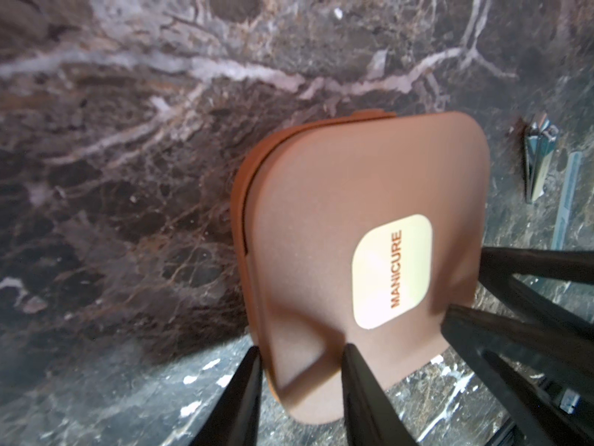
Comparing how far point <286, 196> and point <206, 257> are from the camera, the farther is point <206, 257>.
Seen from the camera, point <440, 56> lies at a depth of 115 mm.
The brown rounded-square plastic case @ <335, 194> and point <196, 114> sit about 50 mm from each other.
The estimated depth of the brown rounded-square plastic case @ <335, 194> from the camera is 76 mm.
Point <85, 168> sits 72 mm from the camera.
